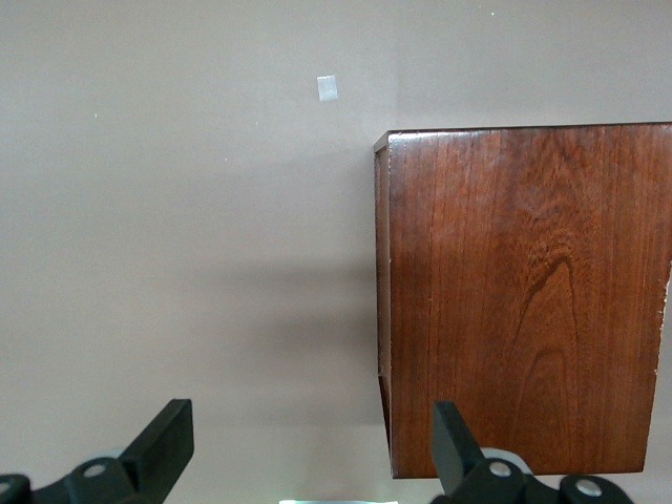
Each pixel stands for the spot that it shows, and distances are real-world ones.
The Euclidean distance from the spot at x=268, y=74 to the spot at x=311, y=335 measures thirty-six centimetres.
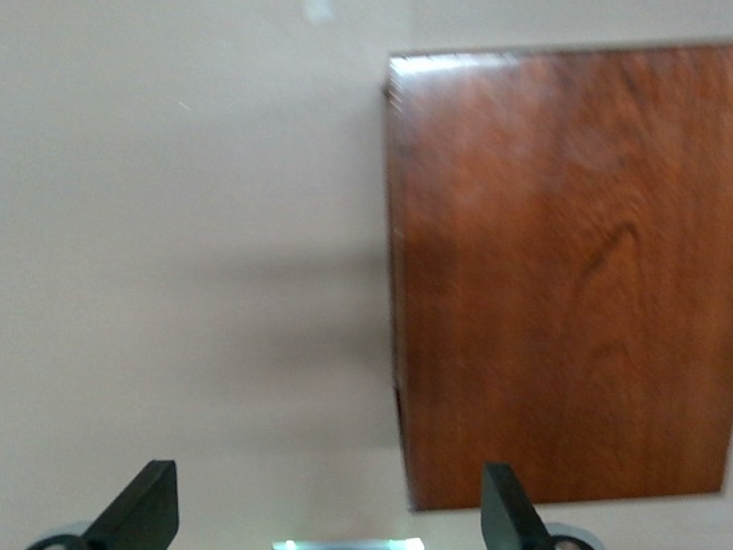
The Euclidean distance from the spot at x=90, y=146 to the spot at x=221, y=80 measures fifteen centimetres.
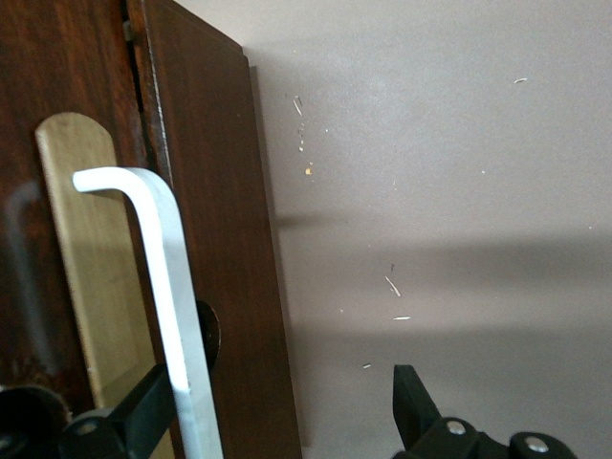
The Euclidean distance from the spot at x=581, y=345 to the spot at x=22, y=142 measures thirty centimetres.
